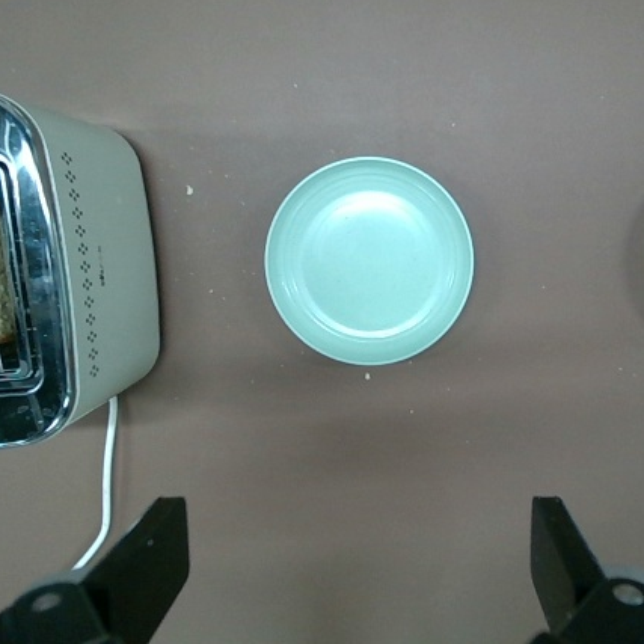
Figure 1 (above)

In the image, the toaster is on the left.
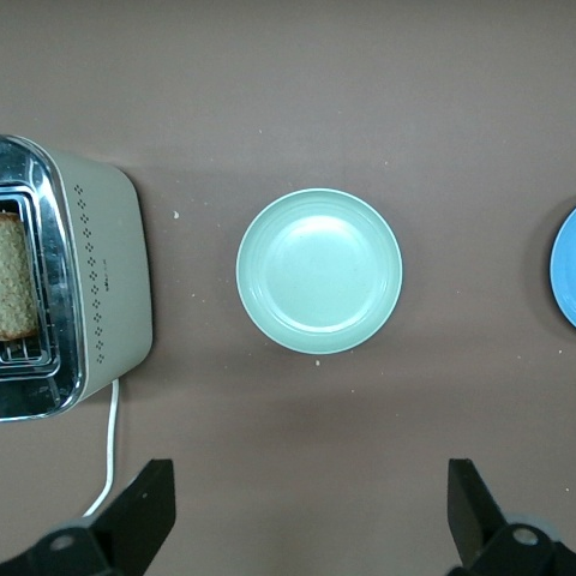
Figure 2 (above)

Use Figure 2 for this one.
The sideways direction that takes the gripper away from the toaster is right.
